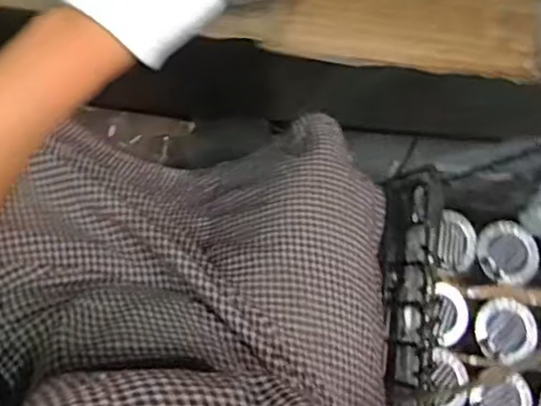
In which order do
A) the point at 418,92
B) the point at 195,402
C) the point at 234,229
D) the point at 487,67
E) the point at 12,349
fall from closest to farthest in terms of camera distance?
the point at 195,402 < the point at 12,349 < the point at 487,67 < the point at 234,229 < the point at 418,92

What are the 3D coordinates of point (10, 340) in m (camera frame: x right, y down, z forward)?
(-0.192, 0.102, 0.451)

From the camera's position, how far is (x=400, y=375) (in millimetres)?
882

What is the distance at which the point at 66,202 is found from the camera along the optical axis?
0.593m

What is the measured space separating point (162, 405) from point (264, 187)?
1.341 ft

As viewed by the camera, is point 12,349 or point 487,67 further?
point 487,67

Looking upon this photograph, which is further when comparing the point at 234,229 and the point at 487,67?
the point at 234,229

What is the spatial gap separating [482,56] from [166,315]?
31.5 centimetres

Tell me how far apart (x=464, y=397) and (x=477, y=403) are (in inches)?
0.74

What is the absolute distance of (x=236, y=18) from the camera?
1.605ft

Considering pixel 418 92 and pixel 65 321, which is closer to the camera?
pixel 65 321

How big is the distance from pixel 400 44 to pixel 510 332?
23.27 inches

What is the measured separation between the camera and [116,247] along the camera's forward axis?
577 mm

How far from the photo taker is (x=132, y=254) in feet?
1.886

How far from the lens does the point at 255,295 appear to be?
1.889ft

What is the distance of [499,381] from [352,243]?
0.425 meters

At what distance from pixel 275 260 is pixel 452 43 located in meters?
0.242

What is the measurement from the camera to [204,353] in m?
0.488

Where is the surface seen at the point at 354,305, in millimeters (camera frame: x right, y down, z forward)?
(75, 93, 604)

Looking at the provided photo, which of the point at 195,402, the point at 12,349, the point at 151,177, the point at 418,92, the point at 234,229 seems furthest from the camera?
the point at 418,92

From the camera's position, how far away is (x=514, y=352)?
96.0 centimetres

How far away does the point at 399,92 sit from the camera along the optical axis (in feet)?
4.010

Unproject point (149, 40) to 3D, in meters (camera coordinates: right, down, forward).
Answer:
(-0.072, -0.096, 0.372)
